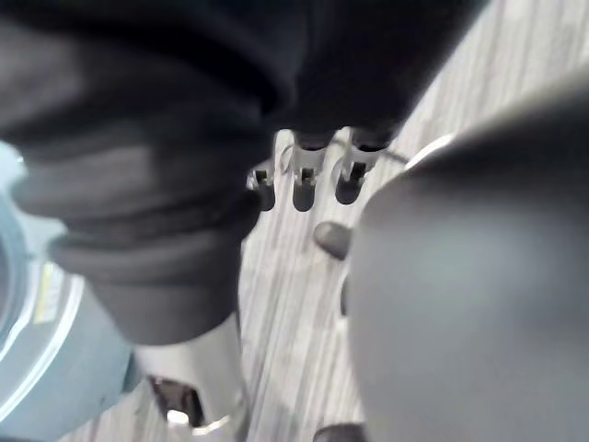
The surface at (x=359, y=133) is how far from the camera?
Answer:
Approx. 0.115 metres
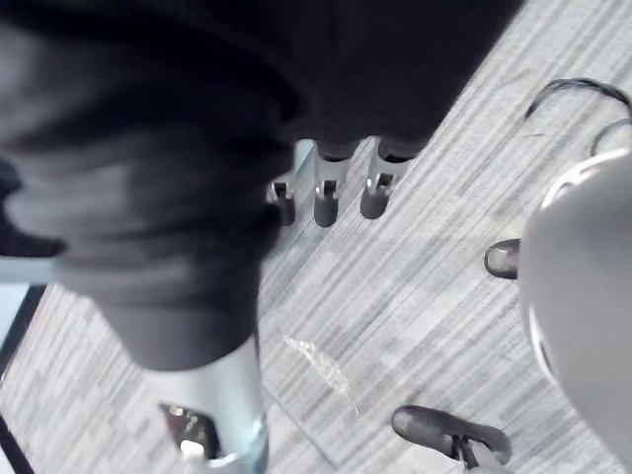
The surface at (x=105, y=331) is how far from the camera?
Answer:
Approx. 0.890 metres
